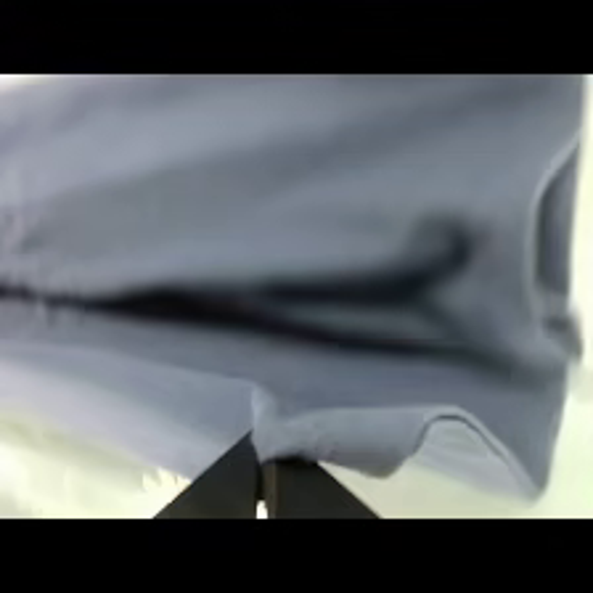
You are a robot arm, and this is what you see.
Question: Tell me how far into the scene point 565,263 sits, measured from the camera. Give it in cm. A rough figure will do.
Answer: Around 22 cm.

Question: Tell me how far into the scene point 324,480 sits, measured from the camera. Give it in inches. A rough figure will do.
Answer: Around 6 in.

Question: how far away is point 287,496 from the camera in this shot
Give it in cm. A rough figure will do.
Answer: Around 15 cm.

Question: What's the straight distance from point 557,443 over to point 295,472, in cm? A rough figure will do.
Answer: Around 14 cm.

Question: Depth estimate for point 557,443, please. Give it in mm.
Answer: Around 245 mm.

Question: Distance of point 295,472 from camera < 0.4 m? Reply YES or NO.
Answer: YES.

